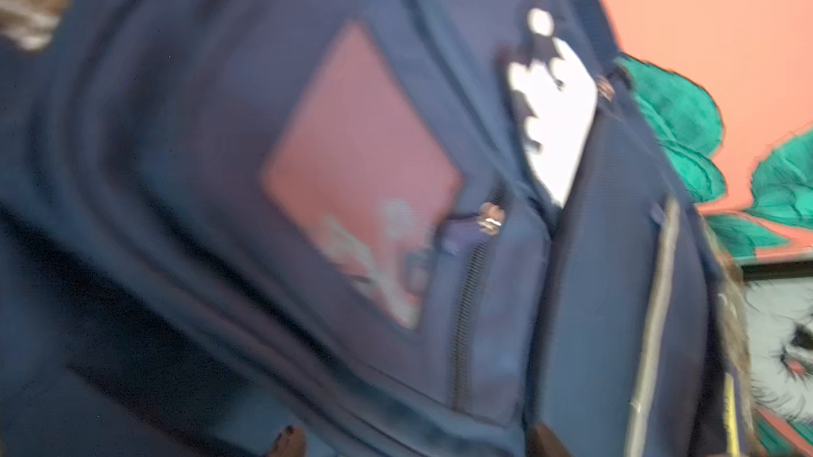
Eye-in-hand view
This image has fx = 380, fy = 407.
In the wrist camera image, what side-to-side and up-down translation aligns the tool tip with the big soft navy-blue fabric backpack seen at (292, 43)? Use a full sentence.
In the wrist camera view, aligning the jaws with the big soft navy-blue fabric backpack takes a move of 4.0 cm to the left and 8.2 cm up.
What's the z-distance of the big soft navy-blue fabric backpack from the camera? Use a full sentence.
The distance from the camera to the big soft navy-blue fabric backpack is 12.7 cm.
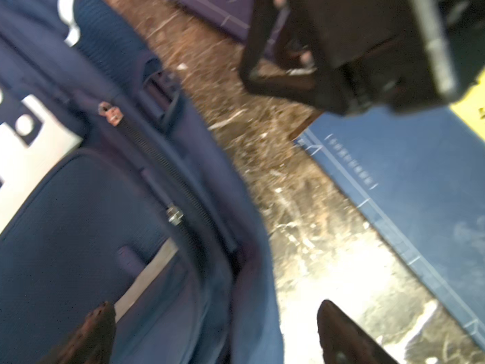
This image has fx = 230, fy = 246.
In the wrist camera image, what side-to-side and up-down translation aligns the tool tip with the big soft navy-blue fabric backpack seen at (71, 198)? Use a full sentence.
In the wrist camera view, aligning the jaws with the big soft navy-blue fabric backpack takes a move of 10.4 cm to the left and 0.3 cm up.
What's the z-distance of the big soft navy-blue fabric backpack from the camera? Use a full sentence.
The distance from the camera to the big soft navy-blue fabric backpack is 16.7 cm.
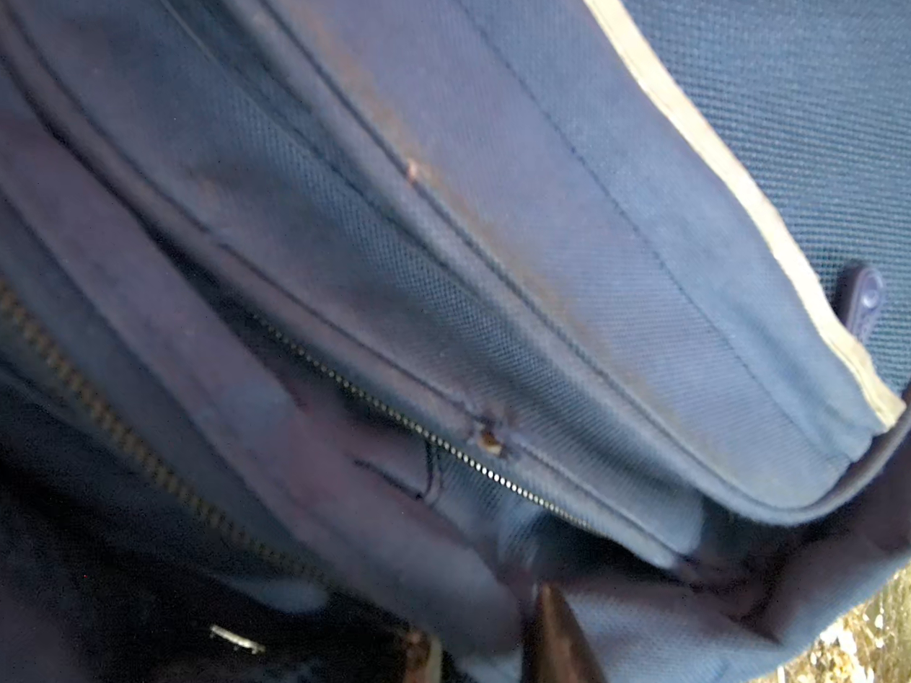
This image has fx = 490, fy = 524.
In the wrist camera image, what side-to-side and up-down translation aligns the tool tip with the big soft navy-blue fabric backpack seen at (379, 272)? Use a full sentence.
In the wrist camera view, aligning the jaws with the big soft navy-blue fabric backpack takes a move of 1.8 cm to the left and 6.0 cm up.
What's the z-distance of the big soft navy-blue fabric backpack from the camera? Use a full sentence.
The distance from the camera to the big soft navy-blue fabric backpack is 8.2 cm.
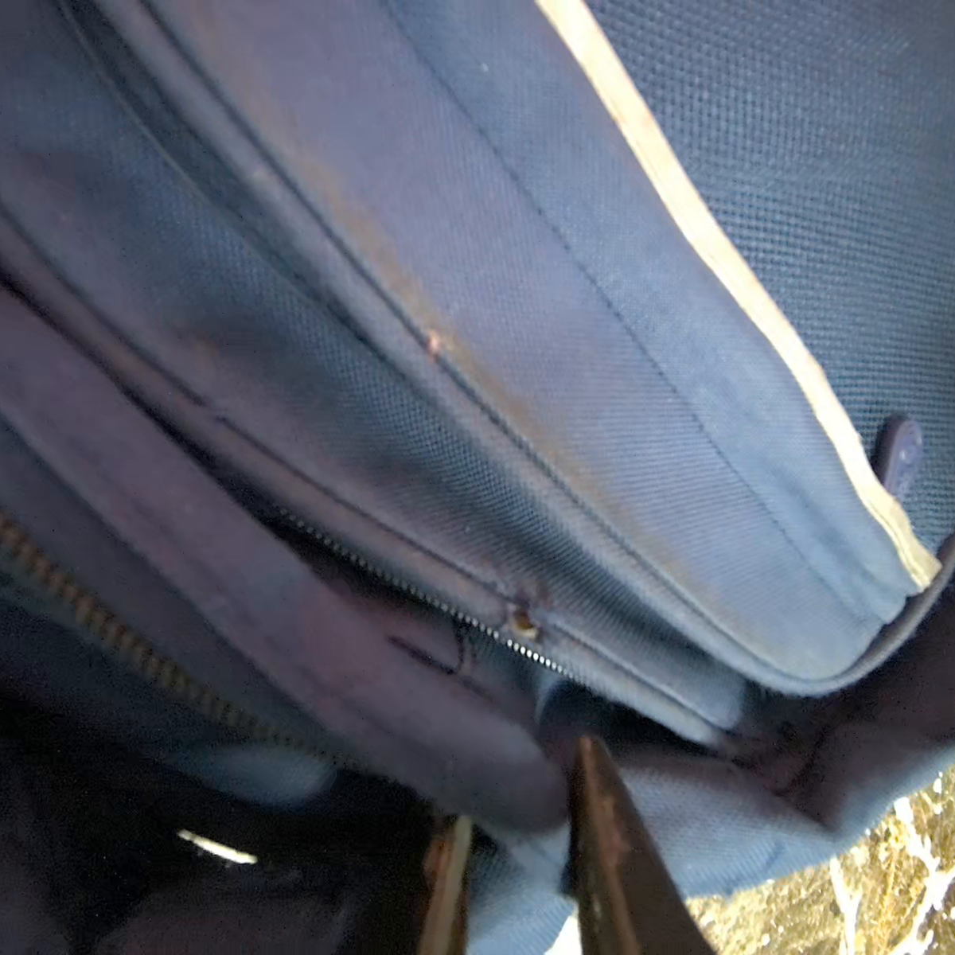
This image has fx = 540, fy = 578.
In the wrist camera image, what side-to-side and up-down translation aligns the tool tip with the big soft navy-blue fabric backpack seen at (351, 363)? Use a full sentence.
In the wrist camera view, aligning the jaws with the big soft navy-blue fabric backpack takes a move of 2.4 cm to the left and 6.5 cm up.
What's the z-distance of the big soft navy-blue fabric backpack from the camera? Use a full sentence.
The distance from the camera to the big soft navy-blue fabric backpack is 7.7 cm.
